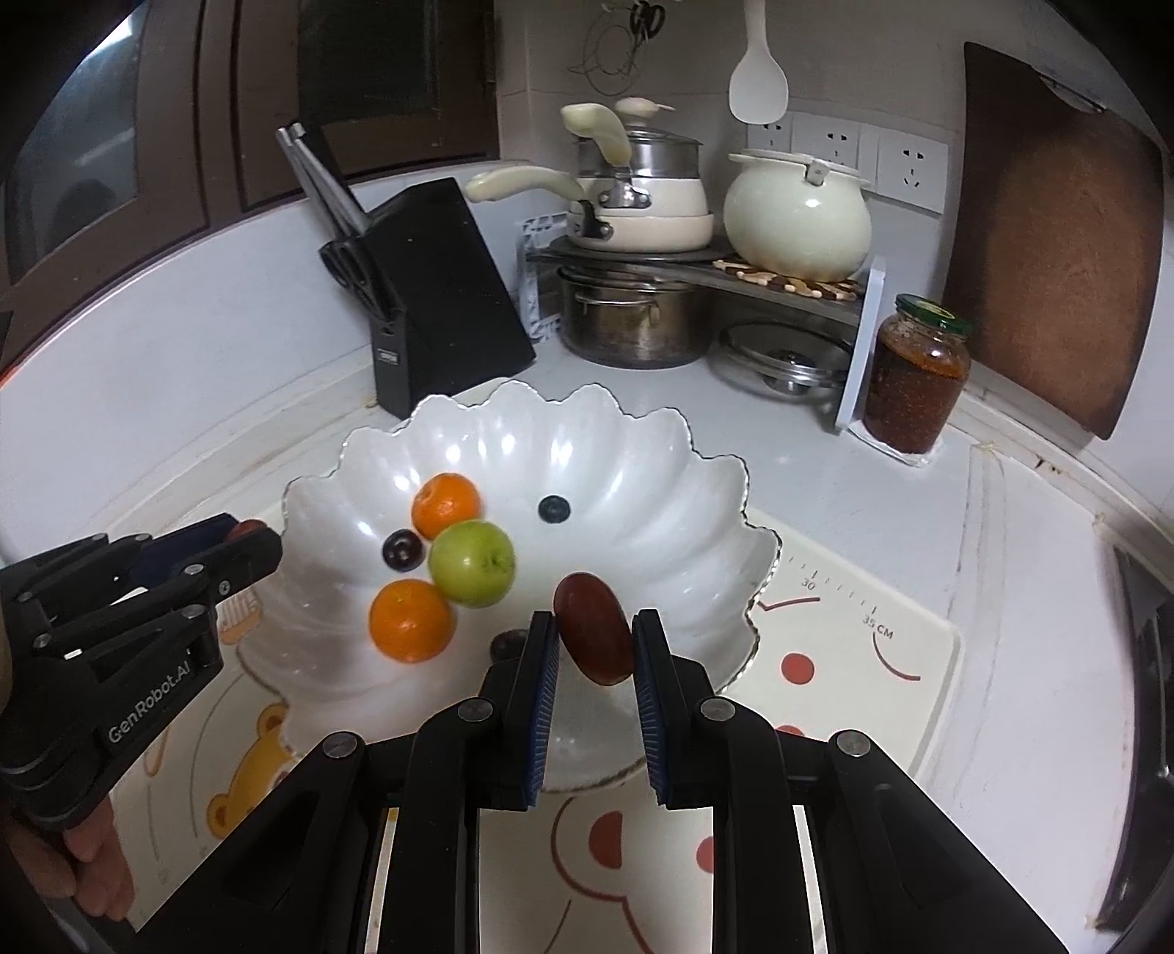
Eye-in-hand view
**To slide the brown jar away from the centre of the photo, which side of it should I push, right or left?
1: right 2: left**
2: left

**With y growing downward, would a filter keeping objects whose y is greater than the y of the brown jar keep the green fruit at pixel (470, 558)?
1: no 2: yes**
2: yes

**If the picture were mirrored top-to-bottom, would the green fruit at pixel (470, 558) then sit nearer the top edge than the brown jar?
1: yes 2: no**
1: yes

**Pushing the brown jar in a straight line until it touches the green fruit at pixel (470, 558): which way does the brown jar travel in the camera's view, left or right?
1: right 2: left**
2: left

